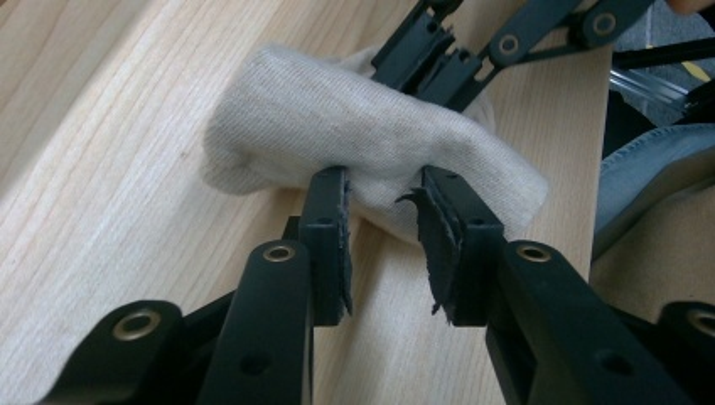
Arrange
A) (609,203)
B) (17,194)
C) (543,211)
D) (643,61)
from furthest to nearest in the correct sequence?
(643,61) > (609,203) > (543,211) > (17,194)

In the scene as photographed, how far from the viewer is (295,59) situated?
89mm

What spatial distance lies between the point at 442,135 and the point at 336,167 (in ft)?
0.088

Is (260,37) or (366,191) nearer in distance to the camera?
(366,191)

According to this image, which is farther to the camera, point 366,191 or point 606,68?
point 606,68

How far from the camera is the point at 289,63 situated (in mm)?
88

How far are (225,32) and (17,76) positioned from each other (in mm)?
72

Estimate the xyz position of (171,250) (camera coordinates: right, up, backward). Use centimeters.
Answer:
(-6.0, -1.5, -11.7)

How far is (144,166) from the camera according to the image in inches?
4.88

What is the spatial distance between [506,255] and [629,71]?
1190mm

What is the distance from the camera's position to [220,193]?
0.126 m

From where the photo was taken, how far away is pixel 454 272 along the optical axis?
77 millimetres

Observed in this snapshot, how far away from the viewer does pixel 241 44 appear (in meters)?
0.146

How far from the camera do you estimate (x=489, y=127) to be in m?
0.153

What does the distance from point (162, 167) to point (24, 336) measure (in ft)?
0.201

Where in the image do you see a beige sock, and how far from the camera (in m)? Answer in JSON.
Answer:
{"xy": [371, 147], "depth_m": 0.090}

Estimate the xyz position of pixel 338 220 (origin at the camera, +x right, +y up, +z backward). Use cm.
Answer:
(-0.4, -0.4, -7.5)

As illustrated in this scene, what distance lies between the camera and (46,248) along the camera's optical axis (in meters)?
0.111
